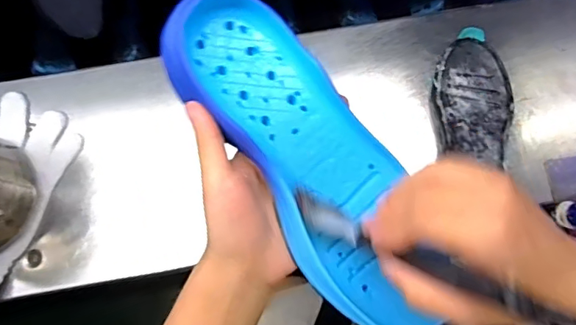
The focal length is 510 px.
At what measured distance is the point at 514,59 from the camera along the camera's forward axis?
550mm

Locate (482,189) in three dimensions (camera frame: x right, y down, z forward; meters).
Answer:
(0.097, 0.013, 0.247)

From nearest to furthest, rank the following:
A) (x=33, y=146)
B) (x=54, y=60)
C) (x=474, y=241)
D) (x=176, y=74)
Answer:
(x=474, y=241)
(x=176, y=74)
(x=33, y=146)
(x=54, y=60)

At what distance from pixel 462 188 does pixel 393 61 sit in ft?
1.156

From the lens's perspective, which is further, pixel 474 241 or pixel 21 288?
pixel 21 288

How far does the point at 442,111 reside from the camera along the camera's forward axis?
524 millimetres

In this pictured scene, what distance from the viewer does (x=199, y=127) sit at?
311 millimetres

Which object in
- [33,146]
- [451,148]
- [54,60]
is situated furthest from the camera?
[54,60]

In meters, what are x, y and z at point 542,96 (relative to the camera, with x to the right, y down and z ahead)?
(0.289, -0.074, 0.547)

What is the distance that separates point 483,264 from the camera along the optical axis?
0.230 m

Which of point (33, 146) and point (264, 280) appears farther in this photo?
point (33, 146)

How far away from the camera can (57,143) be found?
58.4 cm

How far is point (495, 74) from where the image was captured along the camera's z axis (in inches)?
21.06

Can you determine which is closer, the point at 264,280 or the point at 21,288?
the point at 264,280

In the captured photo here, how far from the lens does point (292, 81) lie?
33.9 cm

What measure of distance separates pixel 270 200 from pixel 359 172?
0.065 m

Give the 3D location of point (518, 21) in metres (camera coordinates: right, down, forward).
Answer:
(0.266, -0.163, 0.555)

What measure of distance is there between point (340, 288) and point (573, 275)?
13.6 cm

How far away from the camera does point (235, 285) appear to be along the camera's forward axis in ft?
1.029

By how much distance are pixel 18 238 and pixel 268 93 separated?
36.8 cm

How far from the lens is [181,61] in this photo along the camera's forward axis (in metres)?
0.306

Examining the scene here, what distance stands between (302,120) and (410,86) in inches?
11.06

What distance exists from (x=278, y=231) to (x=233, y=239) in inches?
1.38
